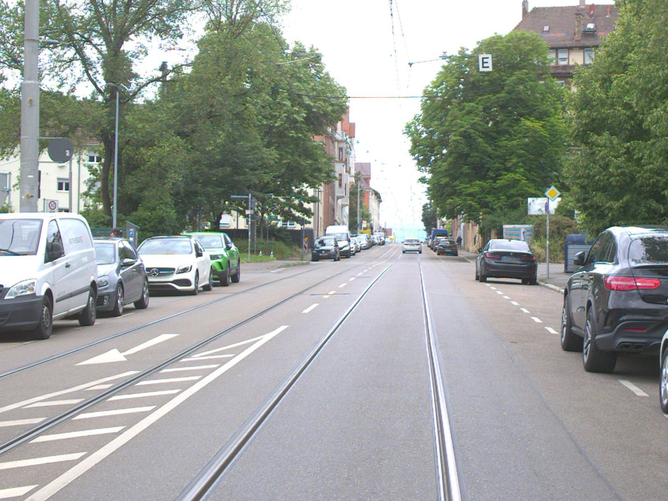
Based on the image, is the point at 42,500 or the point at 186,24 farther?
the point at 186,24

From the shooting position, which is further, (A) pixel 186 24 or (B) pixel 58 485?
(A) pixel 186 24

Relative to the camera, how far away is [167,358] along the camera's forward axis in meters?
17.1

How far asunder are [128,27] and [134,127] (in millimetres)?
6416

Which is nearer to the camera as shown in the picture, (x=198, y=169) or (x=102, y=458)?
(x=102, y=458)

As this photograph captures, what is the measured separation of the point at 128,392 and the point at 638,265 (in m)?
5.78

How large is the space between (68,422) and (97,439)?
3.48 ft

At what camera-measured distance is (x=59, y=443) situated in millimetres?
10481

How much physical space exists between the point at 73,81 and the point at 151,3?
6920 mm

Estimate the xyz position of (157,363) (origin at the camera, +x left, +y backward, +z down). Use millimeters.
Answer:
(2005, -16495, 1276)

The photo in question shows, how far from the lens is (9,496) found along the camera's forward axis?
828 centimetres

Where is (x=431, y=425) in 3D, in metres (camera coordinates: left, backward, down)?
(-0.77, -11.40, 1.37)

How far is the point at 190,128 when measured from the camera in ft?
233

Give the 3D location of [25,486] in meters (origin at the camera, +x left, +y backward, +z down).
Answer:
(1.82, -8.59, 1.39)

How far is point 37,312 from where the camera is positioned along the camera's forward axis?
2030cm

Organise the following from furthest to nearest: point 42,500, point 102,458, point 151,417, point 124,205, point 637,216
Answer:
point 124,205 > point 637,216 > point 151,417 > point 102,458 > point 42,500

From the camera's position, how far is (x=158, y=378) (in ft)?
49.0

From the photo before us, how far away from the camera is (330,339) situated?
789 inches

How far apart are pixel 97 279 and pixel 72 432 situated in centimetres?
1263

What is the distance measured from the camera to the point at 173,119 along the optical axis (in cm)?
6680

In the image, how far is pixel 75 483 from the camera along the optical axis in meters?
8.72

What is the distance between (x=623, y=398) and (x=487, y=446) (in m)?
4.17

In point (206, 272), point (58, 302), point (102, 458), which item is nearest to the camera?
point (102, 458)
